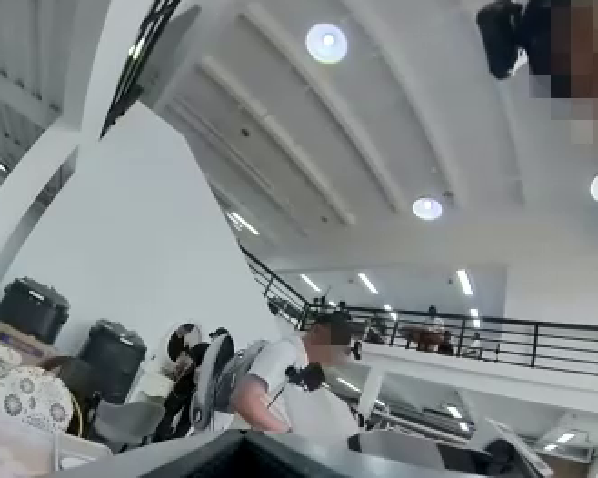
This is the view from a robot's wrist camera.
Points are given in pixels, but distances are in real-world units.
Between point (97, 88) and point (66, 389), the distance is 1.93 m.
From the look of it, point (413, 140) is 5.49 m from the camera.
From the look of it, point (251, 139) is 6.44 m from the camera.
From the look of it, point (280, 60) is 4.85 m from the camera.
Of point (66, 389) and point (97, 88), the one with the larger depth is point (97, 88).
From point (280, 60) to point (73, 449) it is 5.88 m.
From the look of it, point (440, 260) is 6.03 m from the camera.
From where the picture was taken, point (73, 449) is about 0.52 m away.
